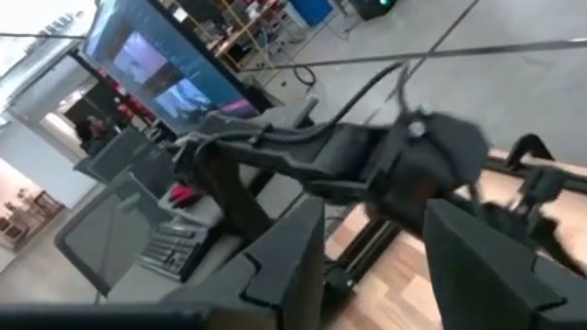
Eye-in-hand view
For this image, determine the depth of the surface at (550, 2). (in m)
2.81 meters
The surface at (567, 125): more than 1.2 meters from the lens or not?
yes
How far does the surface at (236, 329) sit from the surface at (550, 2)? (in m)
3.45 meters
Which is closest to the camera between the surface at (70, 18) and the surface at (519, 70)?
the surface at (519, 70)
